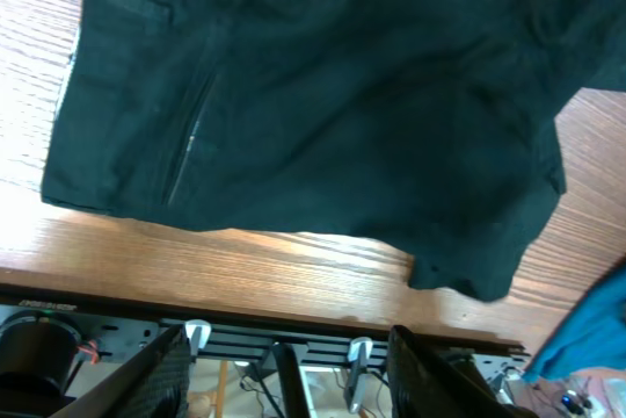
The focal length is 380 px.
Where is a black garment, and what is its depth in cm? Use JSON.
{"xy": [330, 116], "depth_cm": 28.9}
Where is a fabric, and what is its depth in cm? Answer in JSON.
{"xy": [594, 341], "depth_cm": 58.1}
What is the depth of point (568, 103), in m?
0.344
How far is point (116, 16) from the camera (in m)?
0.228
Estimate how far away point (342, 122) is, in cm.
29.3
